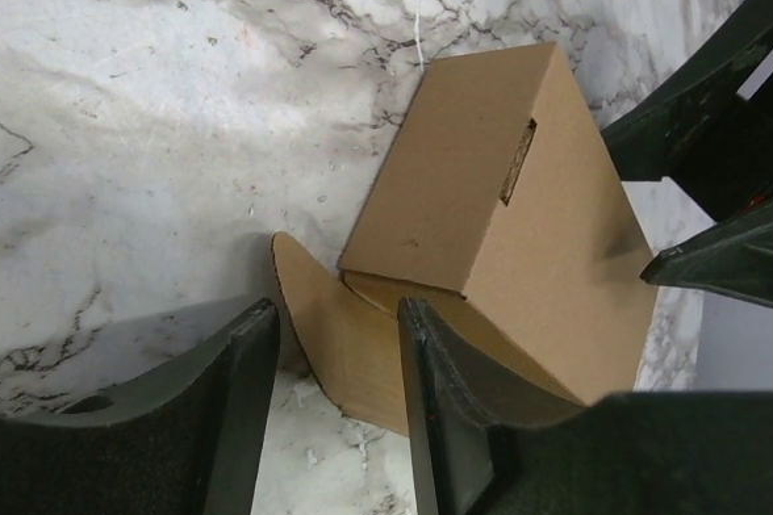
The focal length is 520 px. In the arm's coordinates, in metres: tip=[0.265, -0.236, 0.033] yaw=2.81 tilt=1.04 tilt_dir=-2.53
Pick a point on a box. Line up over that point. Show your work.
Box: at (497, 218)
Going straight down, the gripper lands at: (311, 303)
Offset right in the picture ≈ 0.034 m
Offset up in the picture ≈ 0.025 m
Picture right, in the arm's axes = (cos(yaw), sin(yaw)) = (cos(2.81), sin(2.81)) = (-0.946, 0.326)
Picture up, in the arm's axes = (-sin(yaw), cos(yaw)) = (-0.326, -0.946)
Move = offset right × picture right + offset up × picture up = 0.034 × (-0.946, 0.326) + 0.025 × (-0.326, -0.946) = (-0.040, -0.013) m
Target = tip + move = (0.265, -0.236) + (-0.040, -0.013) = (0.225, -0.249) m
Distance to move = √((-0.040)² + (-0.013)²) = 0.042 m
Lined up already (within 0.02 m)? 0.042 ≥ 0.02, so no
